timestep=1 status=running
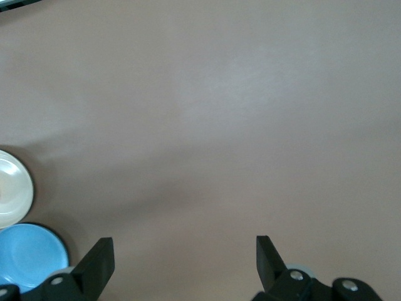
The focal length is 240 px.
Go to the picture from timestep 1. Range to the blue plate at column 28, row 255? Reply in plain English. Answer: The camera sees the blue plate at column 28, row 255 at a depth of 0.608 m.
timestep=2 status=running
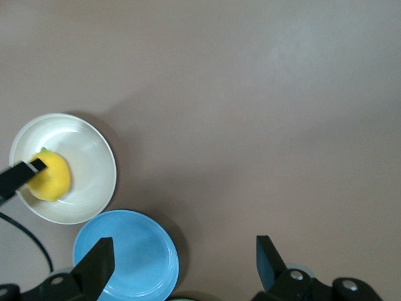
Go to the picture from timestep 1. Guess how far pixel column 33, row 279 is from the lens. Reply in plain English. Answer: Looking through the camera, pixel column 33, row 279 is about 0.615 m away.
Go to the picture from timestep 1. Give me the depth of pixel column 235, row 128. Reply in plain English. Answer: The distance between the lens and pixel column 235, row 128 is 0.556 m.
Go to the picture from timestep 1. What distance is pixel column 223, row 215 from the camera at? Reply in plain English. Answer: From the lens, pixel column 223, row 215 is about 0.584 m away.
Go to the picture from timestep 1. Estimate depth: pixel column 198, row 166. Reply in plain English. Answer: Seen from the camera, pixel column 198, row 166 lies at a depth of 0.570 m.
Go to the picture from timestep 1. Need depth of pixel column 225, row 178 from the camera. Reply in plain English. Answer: The depth of pixel column 225, row 178 is 0.572 m.
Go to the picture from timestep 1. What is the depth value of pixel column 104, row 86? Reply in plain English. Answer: Pixel column 104, row 86 sits 0.553 m from the camera.
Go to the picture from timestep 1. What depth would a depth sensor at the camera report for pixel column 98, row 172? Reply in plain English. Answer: The estimated depth of pixel column 98, row 172 from the camera is 0.579 m.
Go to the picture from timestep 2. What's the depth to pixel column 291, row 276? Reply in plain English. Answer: Pixel column 291, row 276 is at a depth of 0.103 m.
